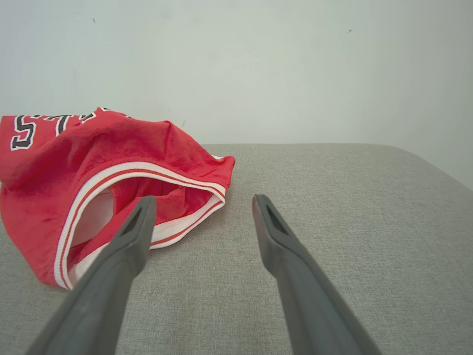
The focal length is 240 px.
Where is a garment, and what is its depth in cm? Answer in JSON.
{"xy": [77, 164], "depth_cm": 20.7}
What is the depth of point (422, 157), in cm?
62.5
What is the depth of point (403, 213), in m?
0.273
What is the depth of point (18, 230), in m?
0.211
